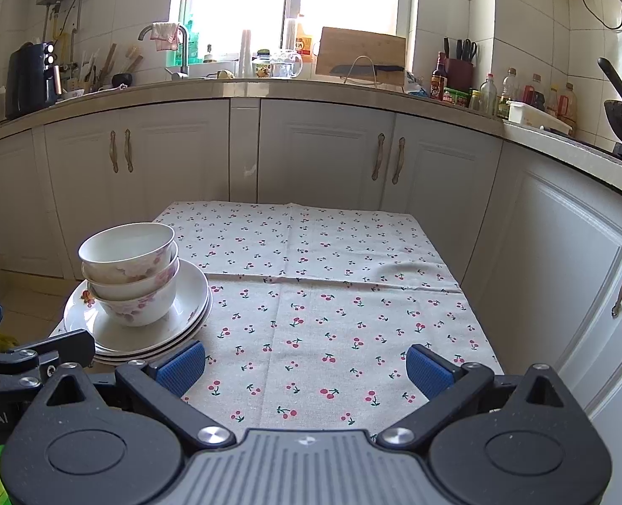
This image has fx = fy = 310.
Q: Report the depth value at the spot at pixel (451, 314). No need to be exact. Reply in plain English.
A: The estimated depth of the spot at pixel (451, 314) from the camera is 16 inches.
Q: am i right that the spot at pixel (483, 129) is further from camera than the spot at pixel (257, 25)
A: Nope.
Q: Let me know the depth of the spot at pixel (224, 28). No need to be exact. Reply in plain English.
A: Measured from the camera, the spot at pixel (224, 28) is 45 inches away.
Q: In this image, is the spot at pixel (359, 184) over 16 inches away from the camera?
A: Yep.
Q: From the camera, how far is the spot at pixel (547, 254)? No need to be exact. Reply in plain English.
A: The z-distance from the camera to the spot at pixel (547, 254) is 25 inches.
